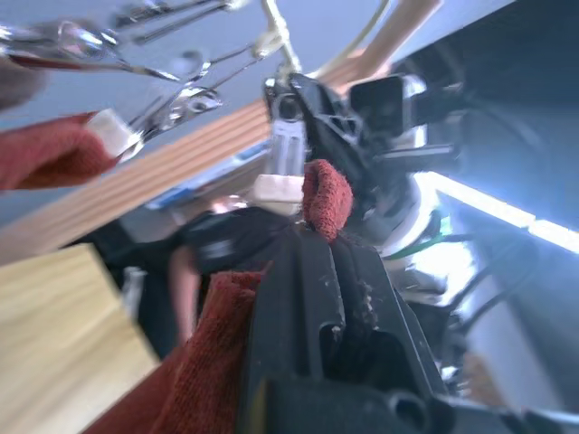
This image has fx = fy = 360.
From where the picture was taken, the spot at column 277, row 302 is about 6.9 centimeters away.
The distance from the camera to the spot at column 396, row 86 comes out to 22.2 centimeters.
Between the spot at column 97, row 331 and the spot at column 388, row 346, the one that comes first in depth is the spot at column 388, row 346.
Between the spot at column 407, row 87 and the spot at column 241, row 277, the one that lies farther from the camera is the spot at column 407, row 87.
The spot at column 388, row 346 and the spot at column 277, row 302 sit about 2.2 centimeters from each other.
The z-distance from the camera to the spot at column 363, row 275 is 7.4 centimeters.
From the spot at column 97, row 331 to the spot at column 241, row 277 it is 41.7 centimeters.
